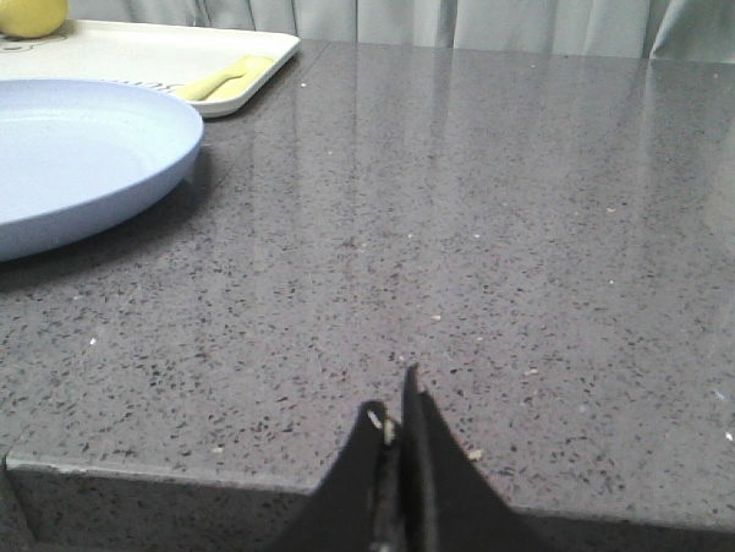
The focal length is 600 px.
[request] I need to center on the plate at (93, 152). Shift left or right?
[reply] Left.
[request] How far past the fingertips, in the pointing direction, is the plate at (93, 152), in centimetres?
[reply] ~28 centimetres.
